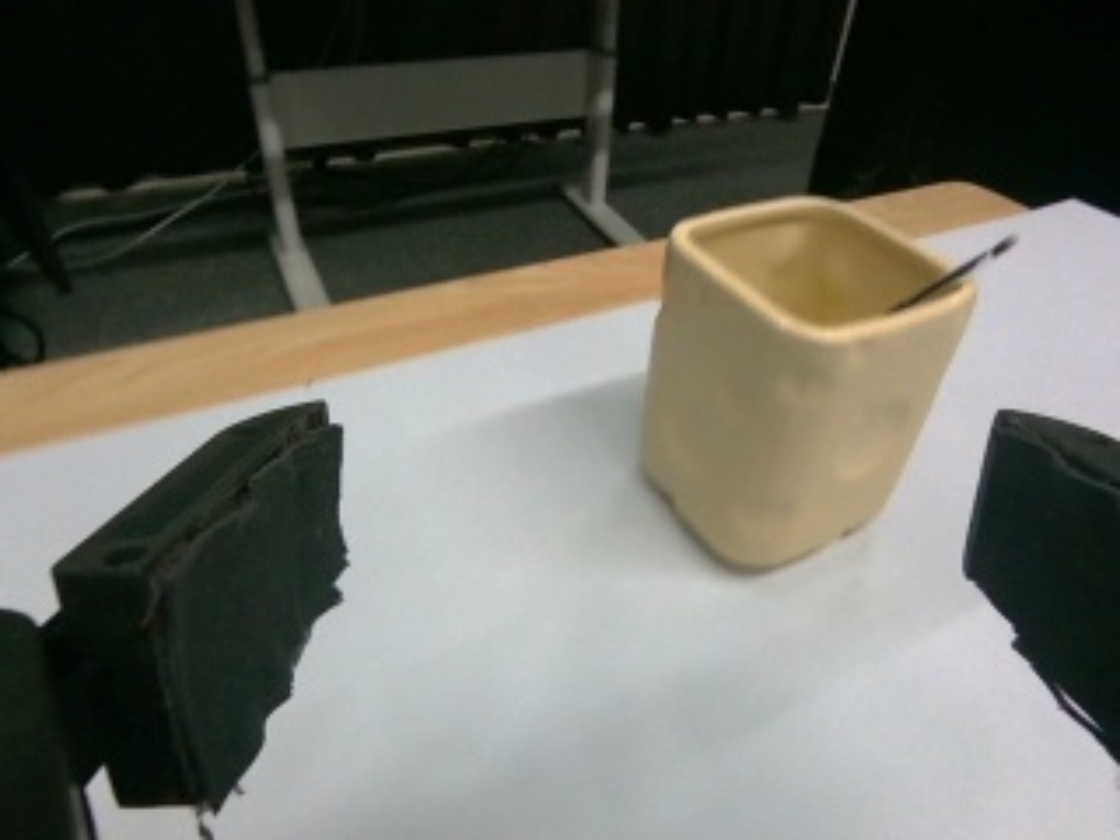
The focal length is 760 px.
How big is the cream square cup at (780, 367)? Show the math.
Actual span: about 13.8 cm
Edges: (704, 545), (850, 207)
Span in the image = sqrt((850 - 704)^2 + (545 - 207)^2) = 368 px
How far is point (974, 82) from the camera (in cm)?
129.5
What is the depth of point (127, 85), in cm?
177.6
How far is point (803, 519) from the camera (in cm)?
26.8
